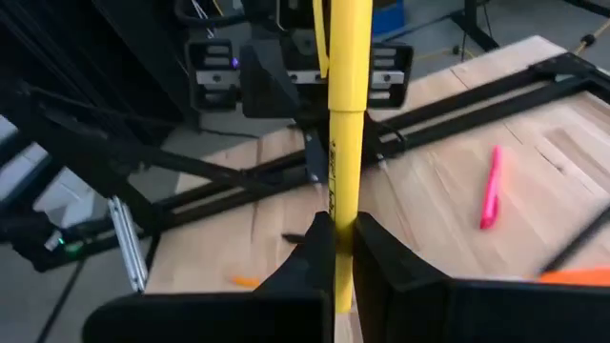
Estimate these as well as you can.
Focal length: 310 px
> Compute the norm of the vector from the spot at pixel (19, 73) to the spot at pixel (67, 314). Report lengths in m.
about 1.67 m
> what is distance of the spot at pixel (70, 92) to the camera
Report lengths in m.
about 2.24 m
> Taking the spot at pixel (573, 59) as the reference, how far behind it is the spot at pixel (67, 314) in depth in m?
about 1.22 m
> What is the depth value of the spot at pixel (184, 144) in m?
about 2.54 m
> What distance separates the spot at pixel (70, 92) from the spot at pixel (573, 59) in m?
about 2.83 m
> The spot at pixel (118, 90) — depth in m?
about 2.38 m
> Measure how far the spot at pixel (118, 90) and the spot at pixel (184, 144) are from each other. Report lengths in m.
about 0.63 m
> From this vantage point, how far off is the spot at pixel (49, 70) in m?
about 2.12 m
